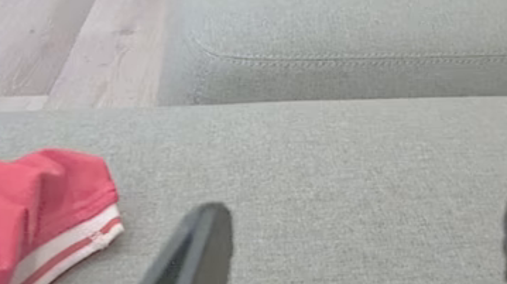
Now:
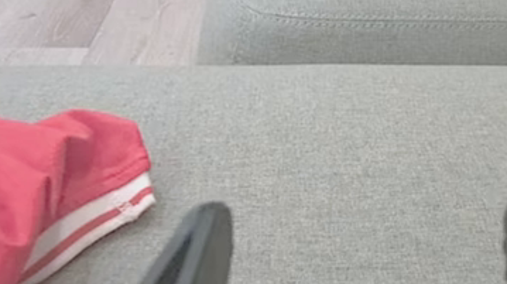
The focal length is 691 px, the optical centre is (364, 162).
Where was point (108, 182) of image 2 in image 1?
[79, 214]
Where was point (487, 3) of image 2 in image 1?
[431, 40]
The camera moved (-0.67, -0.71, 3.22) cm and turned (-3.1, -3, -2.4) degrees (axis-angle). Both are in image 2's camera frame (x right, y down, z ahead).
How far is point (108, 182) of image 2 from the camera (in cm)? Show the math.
Same point in image 1: (79, 214)
Lens distortion: small
Without the rotation = (79, 214) rotated by (3.1, 3, 2.4) degrees = (120, 165)
Parallax in y = 165 − 182 = -17 px
Pixels from centre = 165 − 162 = 3 px
Depth = (focal length × move down − pixels from centre × move ahead) / parallax = (691 × (-0.71) − 3 × 3.22) / (-17) = (-490.61 − 9.66) / (-17) = -500.27 / (-17) = 29.4 cm
